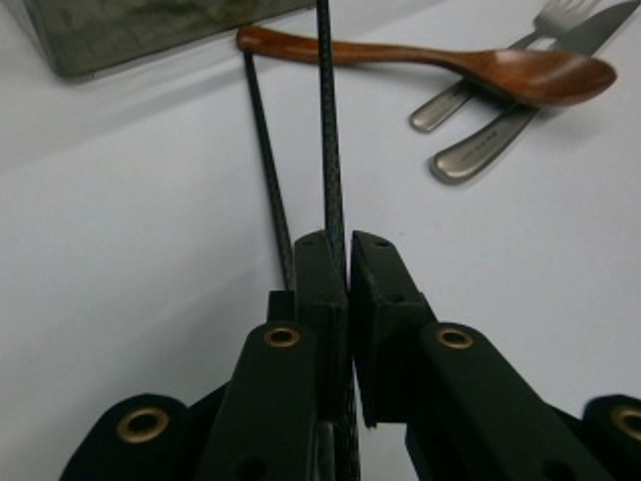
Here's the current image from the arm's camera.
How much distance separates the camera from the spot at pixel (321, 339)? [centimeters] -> 7.8
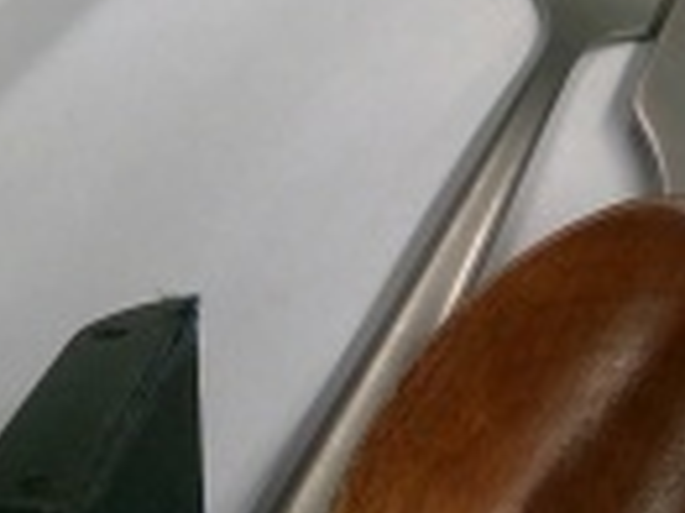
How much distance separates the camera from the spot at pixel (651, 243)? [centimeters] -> 9.9
